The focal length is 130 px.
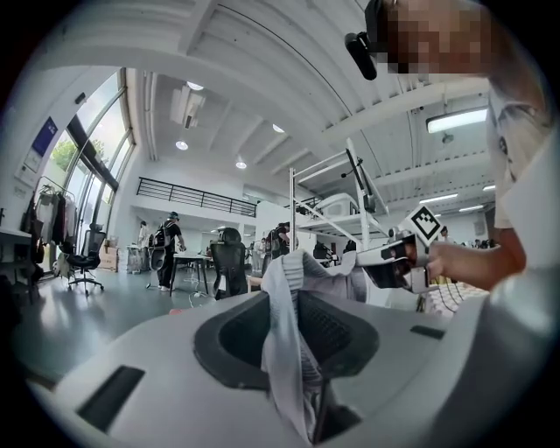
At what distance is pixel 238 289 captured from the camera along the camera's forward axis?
1.319m

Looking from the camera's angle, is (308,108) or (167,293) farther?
(167,293)

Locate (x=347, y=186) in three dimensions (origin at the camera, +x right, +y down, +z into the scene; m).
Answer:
(0.651, -0.382, 1.202)

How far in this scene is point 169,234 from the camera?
2165 millimetres

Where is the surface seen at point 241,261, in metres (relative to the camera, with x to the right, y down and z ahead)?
(-0.427, 0.376, 1.309)

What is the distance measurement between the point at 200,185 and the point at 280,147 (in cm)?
442.5

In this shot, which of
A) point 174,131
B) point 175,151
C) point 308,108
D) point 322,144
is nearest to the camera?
point 308,108

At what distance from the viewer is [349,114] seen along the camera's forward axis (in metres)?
1.328

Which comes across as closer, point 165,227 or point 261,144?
point 165,227

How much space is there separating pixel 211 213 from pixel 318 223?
6426 mm

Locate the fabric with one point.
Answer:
(284,350)

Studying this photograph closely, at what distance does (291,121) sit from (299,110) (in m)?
0.262

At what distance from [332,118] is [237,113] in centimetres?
455.6

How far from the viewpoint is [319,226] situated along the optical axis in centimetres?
110.5

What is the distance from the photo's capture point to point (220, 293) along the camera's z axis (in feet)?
4.173

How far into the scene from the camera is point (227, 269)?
4.477 ft

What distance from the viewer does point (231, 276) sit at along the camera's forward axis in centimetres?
134.7

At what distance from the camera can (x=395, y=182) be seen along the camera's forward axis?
8.027 feet
